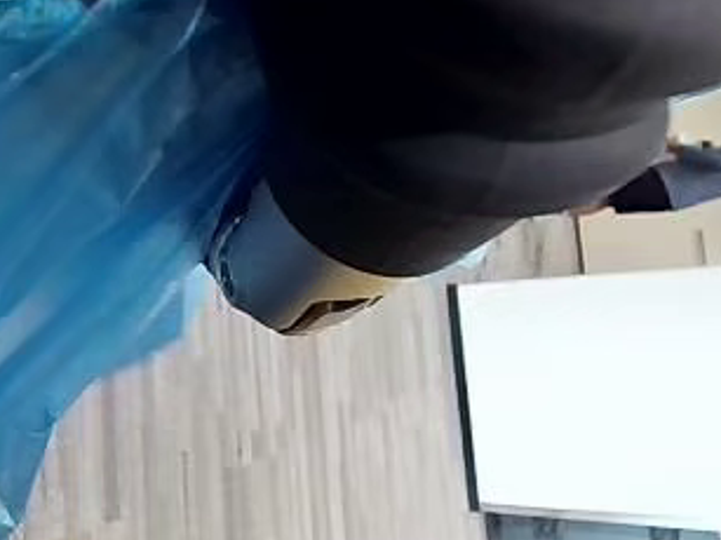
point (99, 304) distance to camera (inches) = 4.9
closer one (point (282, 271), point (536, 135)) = point (536, 135)
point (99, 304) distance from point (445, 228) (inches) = 2.7
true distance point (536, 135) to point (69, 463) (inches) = 37.2
